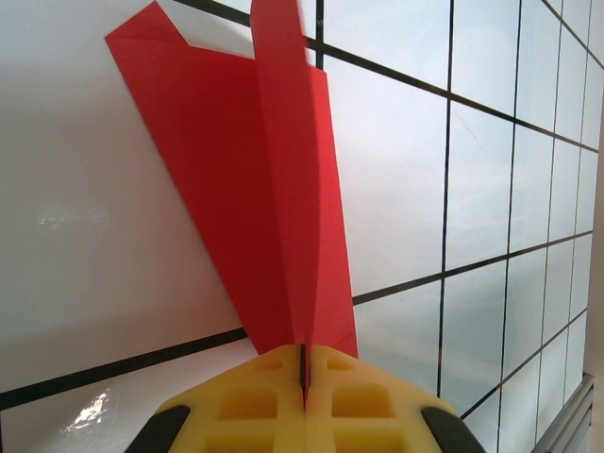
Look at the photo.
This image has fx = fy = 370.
Is the paper plane seen at 255,179 within a radius of 10 centimeters around the gripper fingertips? Return JSON.
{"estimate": true}
